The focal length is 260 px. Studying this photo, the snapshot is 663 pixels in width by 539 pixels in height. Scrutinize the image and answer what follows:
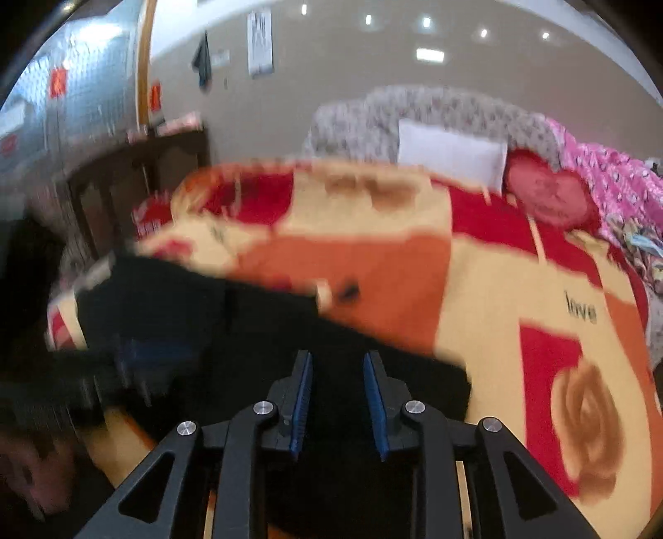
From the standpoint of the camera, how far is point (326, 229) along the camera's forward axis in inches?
13.38

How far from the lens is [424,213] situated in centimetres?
30.7

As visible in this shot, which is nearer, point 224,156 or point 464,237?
point 464,237

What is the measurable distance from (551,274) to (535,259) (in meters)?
0.028

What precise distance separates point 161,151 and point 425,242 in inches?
67.38

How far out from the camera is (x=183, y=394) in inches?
4.68

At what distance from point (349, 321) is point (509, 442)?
0.494 ft

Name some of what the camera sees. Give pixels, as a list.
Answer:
- black fabric pants (265, 331)

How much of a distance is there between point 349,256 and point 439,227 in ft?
0.385

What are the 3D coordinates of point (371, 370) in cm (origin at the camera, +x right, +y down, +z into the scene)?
(1.6, 3.2, 10.1)

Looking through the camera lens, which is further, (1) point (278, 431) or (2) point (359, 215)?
(2) point (359, 215)

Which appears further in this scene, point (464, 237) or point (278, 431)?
point (464, 237)

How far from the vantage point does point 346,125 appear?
868 mm

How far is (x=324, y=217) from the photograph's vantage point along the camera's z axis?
35.6cm

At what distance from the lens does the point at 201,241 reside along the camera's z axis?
34.2cm

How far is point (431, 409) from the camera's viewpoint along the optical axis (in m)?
0.073

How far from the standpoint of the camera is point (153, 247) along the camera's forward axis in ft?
1.110

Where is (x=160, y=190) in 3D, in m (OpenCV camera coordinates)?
(-1.497, -0.900, 1.715)
